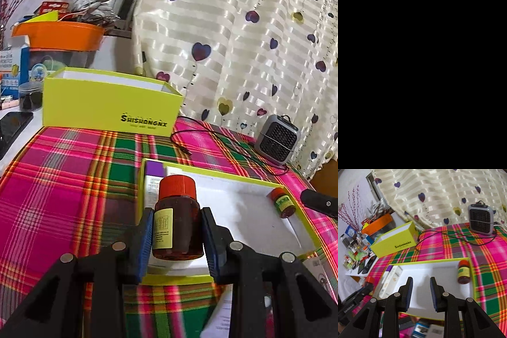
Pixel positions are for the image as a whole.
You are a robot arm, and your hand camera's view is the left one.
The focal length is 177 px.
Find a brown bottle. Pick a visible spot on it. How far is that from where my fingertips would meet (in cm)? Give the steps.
Where the fingertips would meet: at (176, 211), depth ≈ 13.1 cm
Brown bottle: at (178, 232), depth ≈ 9.9 cm
Forward = object depth − fingertip depth = 9.9 − 13.1 = -3.2 cm
Right of the fingertips ≈ 0.1 cm
Down from the fingertips ≈ 0.4 cm
Straight-line distance = √(forward² + right² + down²) = √((-3.2)² + 0.1² + 0.4²) = 3.2 cm
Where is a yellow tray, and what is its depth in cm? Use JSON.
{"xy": [310, 231], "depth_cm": 22.8}
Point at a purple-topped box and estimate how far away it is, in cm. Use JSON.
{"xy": [154, 171], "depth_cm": 20.9}
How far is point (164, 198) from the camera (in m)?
0.114
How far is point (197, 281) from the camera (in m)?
0.141
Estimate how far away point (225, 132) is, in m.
0.545
